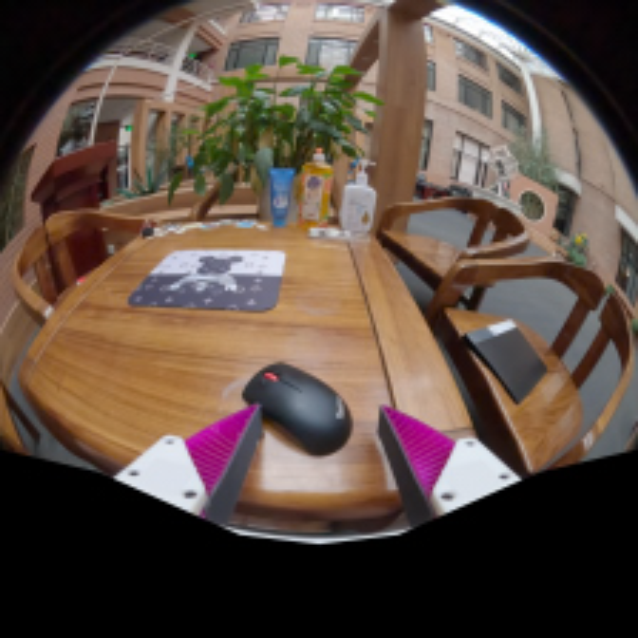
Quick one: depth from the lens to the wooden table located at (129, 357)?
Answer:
The wooden table located at (129, 357) sits about 0.228 metres away.
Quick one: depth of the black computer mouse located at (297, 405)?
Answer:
The black computer mouse located at (297, 405) sits about 0.186 metres away.
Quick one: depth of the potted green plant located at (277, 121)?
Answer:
The potted green plant located at (277, 121) sits about 0.839 metres away.
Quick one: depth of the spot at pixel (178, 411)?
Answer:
The spot at pixel (178, 411) sits about 0.190 metres away.
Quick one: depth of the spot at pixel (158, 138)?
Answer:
The spot at pixel (158, 138) sits about 3.371 metres away.
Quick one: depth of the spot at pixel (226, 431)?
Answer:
The spot at pixel (226, 431) sits about 0.122 metres away.
